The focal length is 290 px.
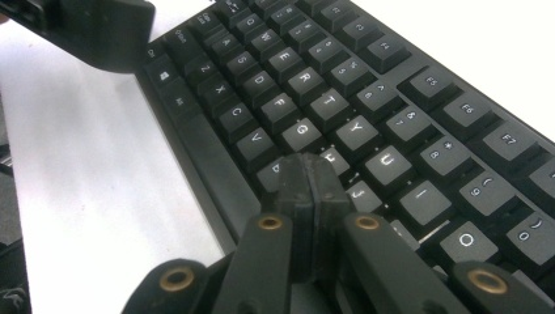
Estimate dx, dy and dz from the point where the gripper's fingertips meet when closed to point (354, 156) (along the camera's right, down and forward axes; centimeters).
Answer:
(2.3, -0.7, 0.6)

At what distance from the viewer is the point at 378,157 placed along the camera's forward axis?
0.114 m

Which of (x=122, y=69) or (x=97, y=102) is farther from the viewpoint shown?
(x=97, y=102)

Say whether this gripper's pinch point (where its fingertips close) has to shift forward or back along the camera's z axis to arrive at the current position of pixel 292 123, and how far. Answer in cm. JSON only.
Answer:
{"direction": "forward", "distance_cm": 2.0}

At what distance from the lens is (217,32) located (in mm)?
170

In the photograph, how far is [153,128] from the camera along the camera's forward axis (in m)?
0.170

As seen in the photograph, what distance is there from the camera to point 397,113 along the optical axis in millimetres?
123

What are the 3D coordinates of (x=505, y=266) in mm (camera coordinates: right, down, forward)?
(75, 36, 93)

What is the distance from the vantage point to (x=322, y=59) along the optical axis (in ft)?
0.468

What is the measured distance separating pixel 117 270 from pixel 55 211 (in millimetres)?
56

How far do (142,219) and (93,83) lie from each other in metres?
0.114

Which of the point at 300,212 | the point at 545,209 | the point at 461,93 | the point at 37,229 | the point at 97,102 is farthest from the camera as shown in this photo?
the point at 97,102

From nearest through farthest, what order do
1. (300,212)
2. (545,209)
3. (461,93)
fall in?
(300,212)
(545,209)
(461,93)

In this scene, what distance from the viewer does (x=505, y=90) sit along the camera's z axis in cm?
14.2

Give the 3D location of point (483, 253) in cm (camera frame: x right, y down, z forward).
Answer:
(6.8, 3.2, 9.3)

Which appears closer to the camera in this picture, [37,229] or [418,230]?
[418,230]

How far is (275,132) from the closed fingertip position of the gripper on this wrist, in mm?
28

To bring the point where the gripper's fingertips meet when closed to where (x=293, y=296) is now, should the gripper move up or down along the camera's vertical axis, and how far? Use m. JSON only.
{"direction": "down", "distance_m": 0.037}

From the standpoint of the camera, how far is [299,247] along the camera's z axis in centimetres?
7.3

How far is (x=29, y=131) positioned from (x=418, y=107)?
23.4cm

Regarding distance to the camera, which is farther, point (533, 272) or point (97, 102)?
point (97, 102)

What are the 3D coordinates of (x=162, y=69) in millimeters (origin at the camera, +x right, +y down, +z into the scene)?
(-66, -51, 165)

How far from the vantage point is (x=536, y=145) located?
0.344 ft

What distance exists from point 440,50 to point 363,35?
5.1cm

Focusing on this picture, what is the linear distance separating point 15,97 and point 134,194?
14.0 cm

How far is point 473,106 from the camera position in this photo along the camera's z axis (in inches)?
4.55

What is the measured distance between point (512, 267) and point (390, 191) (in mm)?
44
